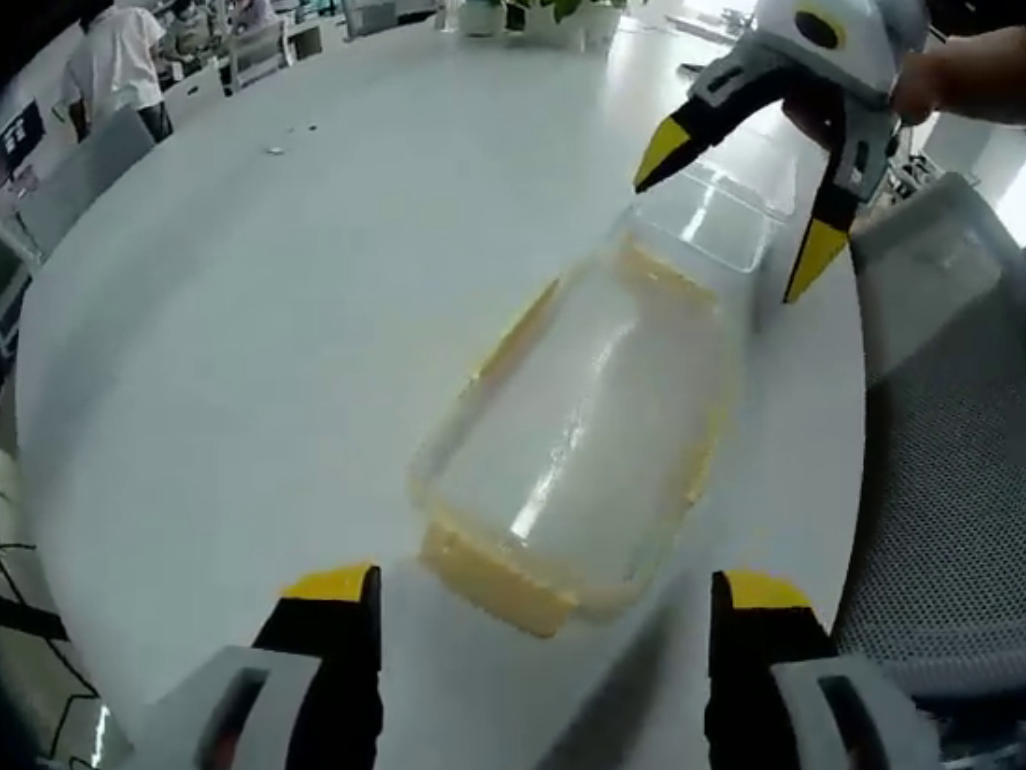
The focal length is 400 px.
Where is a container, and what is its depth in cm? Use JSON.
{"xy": [563, 473], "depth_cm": 16.9}
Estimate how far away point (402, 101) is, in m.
0.368
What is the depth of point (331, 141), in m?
0.313
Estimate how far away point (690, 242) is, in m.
0.258
